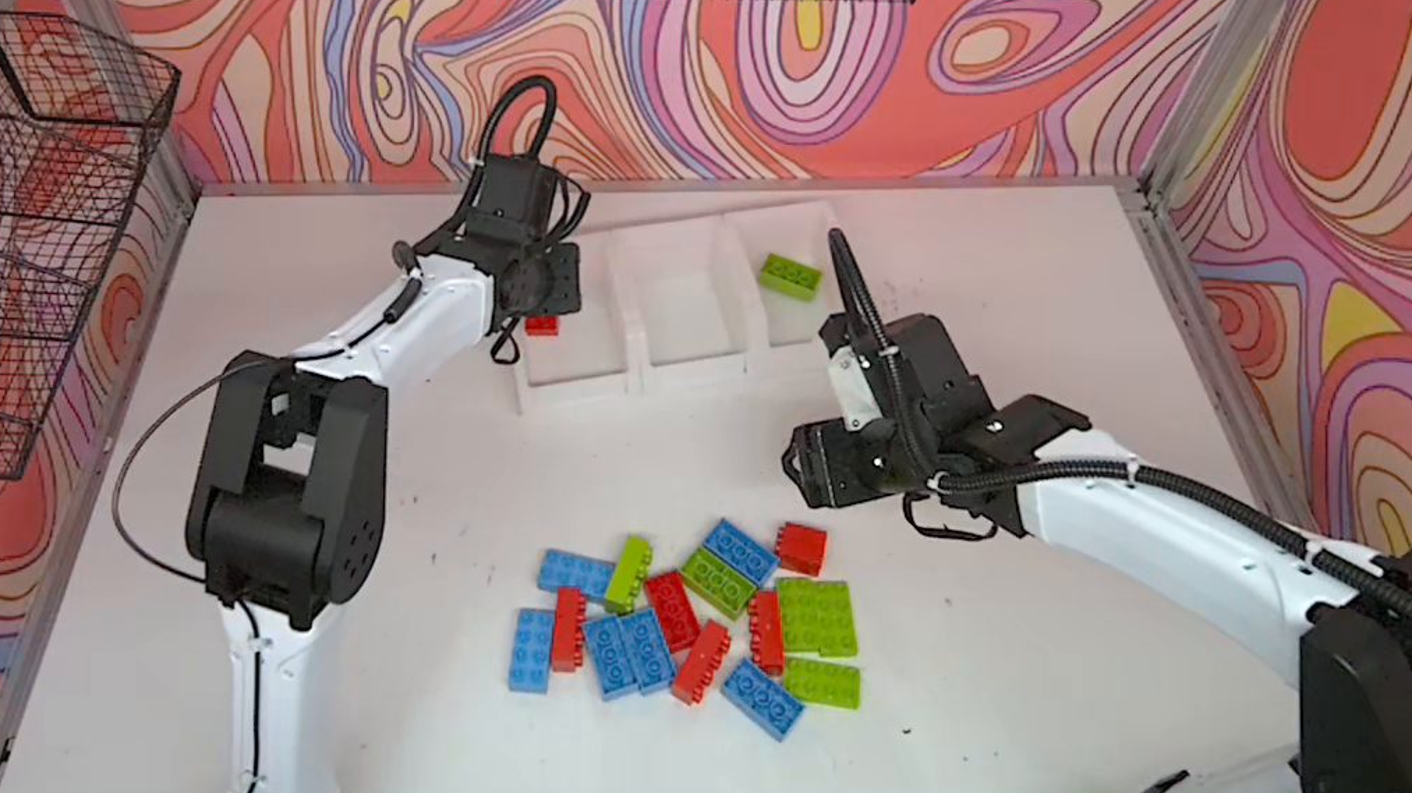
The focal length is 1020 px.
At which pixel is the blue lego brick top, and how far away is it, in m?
(747, 556), 0.918 m
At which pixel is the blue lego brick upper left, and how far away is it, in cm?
(590, 576), 90.8 cm
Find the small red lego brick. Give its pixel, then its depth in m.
(797, 547), 0.928 m
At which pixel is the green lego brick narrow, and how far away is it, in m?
(636, 552), 0.910 m
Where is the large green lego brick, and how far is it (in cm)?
(817, 613), 89.4 cm
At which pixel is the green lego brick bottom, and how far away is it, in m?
(813, 683), 0.852 m
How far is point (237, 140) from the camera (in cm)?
123.1
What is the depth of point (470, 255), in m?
0.744
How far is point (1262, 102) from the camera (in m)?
1.098
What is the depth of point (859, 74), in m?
1.182
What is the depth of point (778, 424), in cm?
102.9
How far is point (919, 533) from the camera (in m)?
0.750
